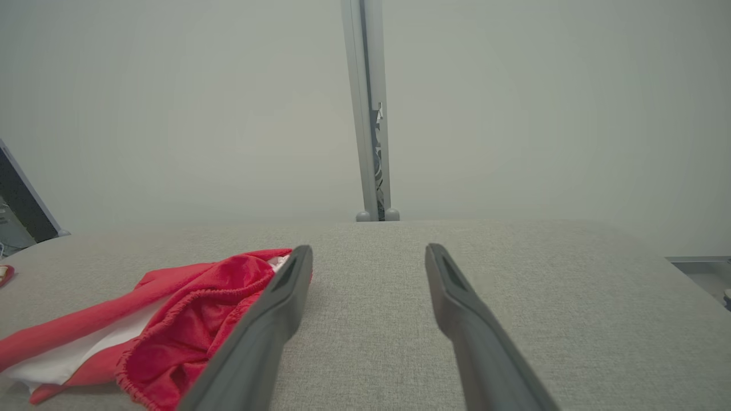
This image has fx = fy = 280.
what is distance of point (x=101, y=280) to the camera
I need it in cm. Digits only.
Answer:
35.5
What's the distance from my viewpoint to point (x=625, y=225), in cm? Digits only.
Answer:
68.7
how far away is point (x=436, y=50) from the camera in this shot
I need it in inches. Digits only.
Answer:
21.9
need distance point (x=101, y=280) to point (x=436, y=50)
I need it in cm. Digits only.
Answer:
67.3
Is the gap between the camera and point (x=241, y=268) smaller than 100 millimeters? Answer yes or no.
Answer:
No
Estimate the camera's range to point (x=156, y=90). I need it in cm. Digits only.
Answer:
63.9
